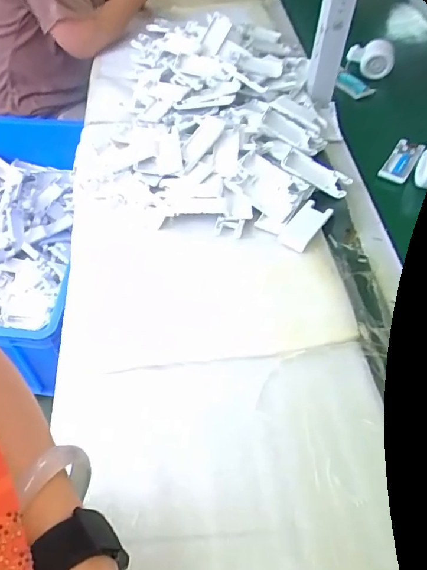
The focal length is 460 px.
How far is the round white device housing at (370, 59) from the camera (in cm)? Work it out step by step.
Edge pixels: (346, 59), (394, 59)
Real size ≈ 9.9 cm
Size in pixels = 394 − 346 = 48 px
Depth = focal length × real size ÷ size in pixels = 460 × 9.9 ÷ 48 = 94.9 cm
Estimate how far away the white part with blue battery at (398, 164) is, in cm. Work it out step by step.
Edge pixels: (413, 144), (389, 181)
Real size ≈ 7.3 cm
Size in pixels = √((413 − 389)² + (181 − 144)²) = 44 px
Depth = focal length × real size ÷ size in pixels = 460 × 7.3 ÷ 44 = 76.3 cm
